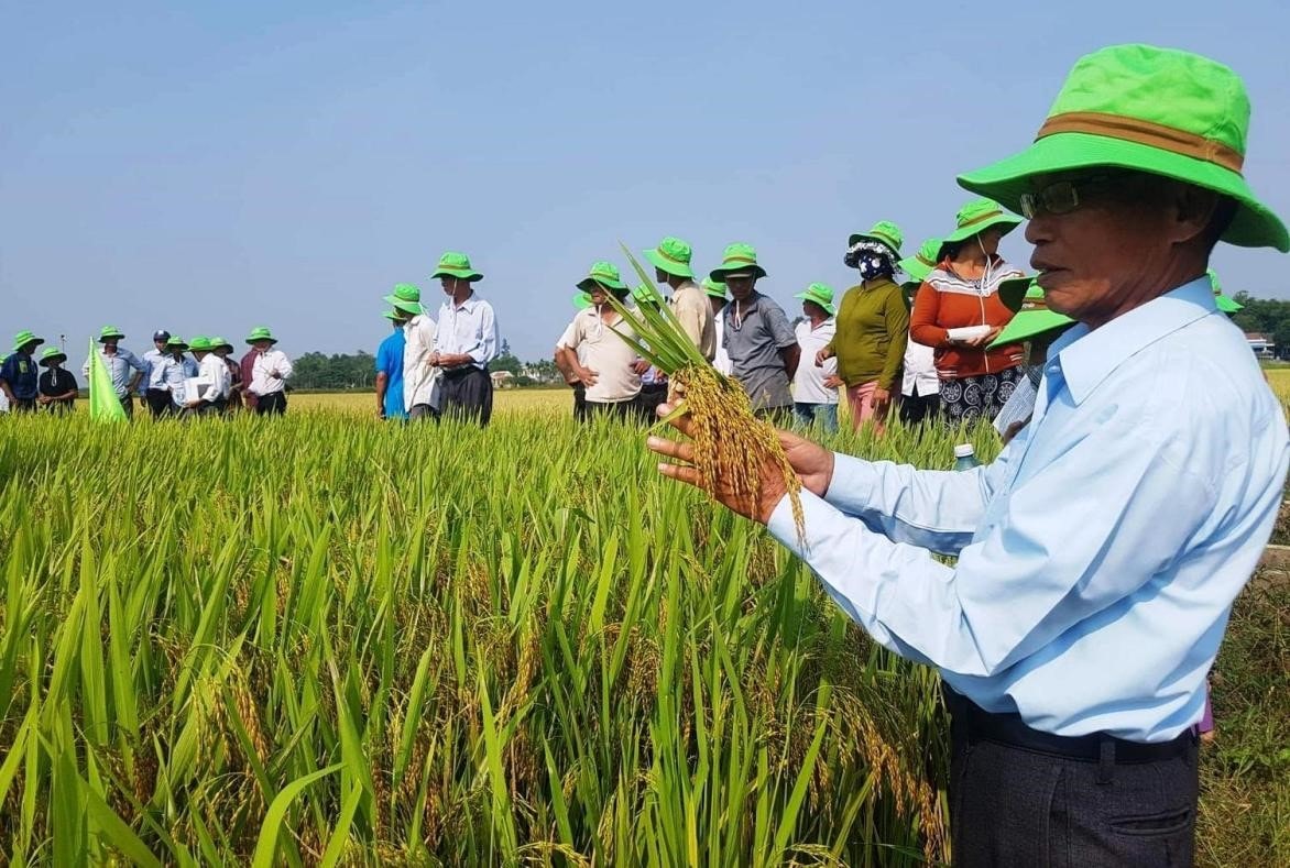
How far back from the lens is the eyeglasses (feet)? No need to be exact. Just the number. 5
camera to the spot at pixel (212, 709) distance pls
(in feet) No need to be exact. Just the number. 6
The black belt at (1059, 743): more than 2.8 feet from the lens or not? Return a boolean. True
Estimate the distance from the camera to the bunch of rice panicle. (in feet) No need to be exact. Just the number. 6
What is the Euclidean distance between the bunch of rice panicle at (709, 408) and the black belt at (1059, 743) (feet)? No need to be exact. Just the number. 2
